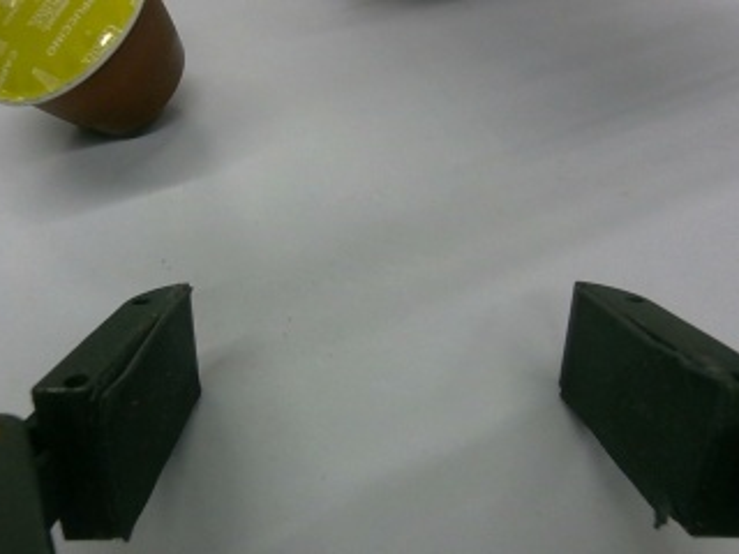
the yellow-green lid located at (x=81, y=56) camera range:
4.3 inches.
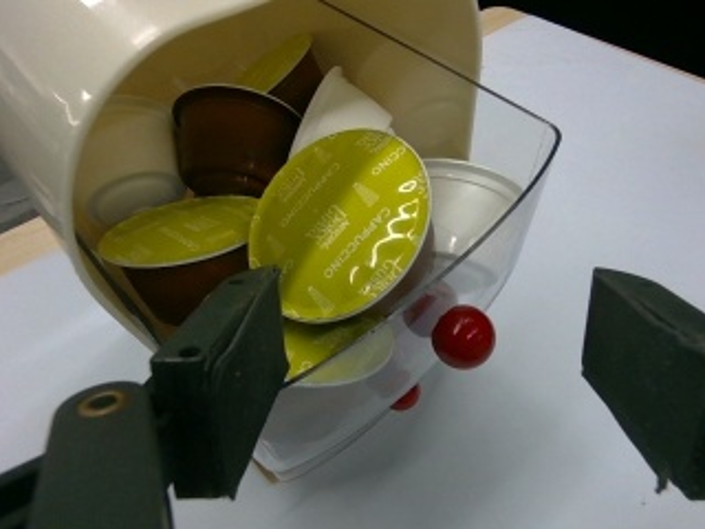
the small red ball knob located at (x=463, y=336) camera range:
5.2 inches.
